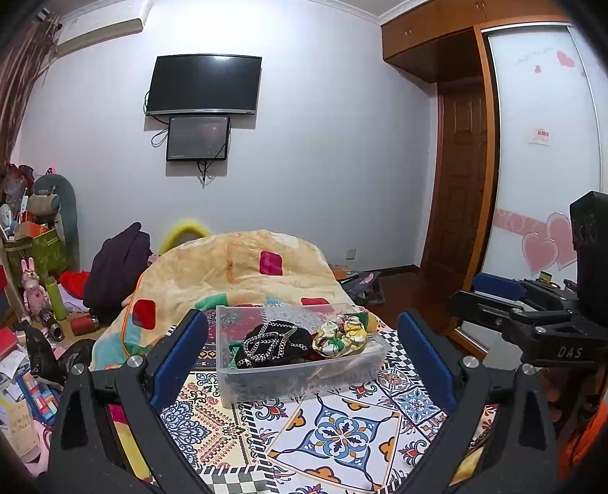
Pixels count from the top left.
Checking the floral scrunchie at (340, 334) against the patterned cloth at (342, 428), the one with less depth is the patterned cloth.
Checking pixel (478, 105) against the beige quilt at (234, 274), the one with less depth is the beige quilt at (234, 274).
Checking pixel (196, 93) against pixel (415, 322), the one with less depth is pixel (415, 322).
